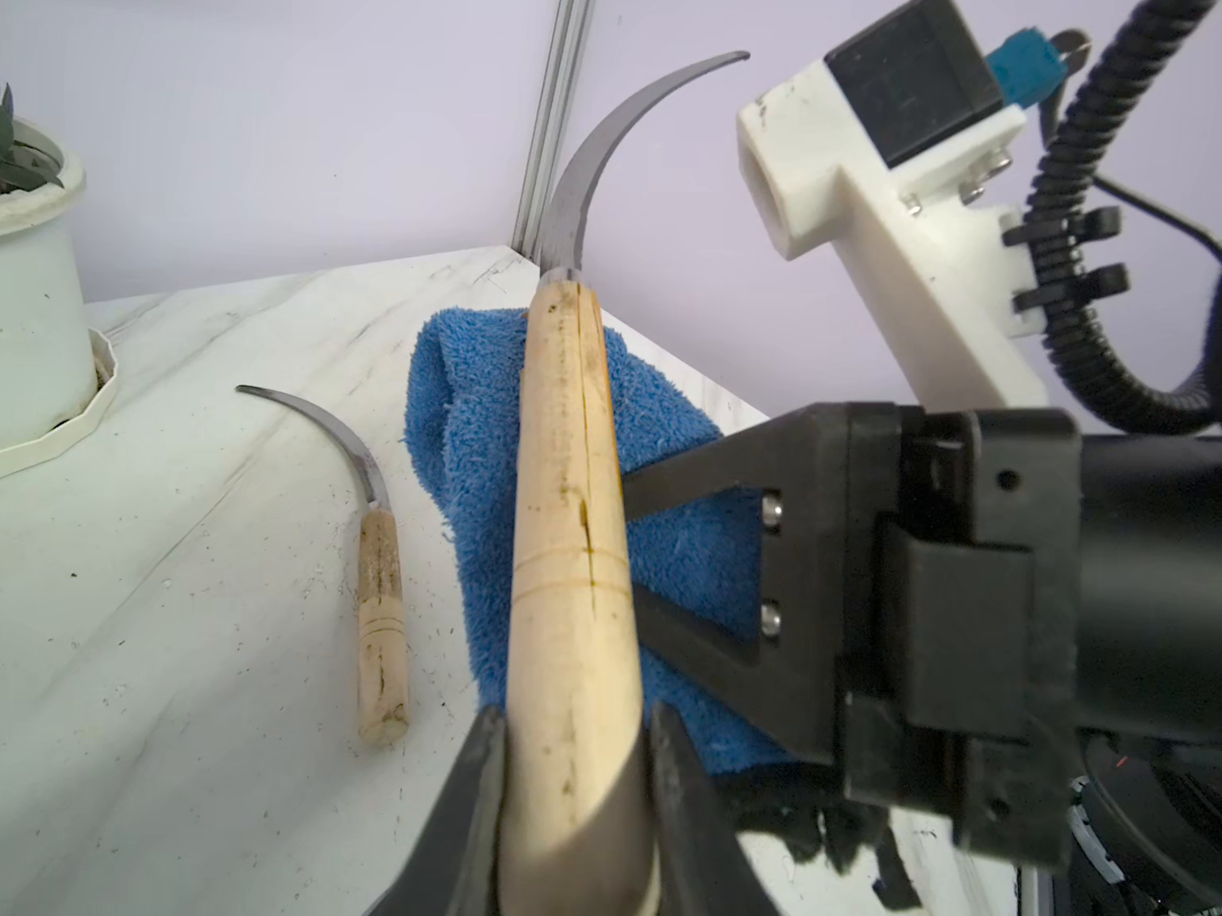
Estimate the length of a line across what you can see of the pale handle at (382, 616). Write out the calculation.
Real size ≈ 12.5 cm
Opposite edges: (382, 509), (383, 744)
Size in pixels = √((383 − 382)² + (744 − 509)²) = 235 px
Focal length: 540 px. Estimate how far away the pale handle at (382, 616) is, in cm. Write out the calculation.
Depth = focal length × real size ÷ size in pixels = 540 × 12.5 ÷ 235 = 28.7 cm
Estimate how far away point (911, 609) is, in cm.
8.2
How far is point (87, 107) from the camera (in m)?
0.387
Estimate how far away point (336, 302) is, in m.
0.529
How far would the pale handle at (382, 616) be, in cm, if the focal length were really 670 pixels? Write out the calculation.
Depth = focal length × real size ÷ size in pixels = 670 × 12.5 ÷ 235 = 35.6 cm
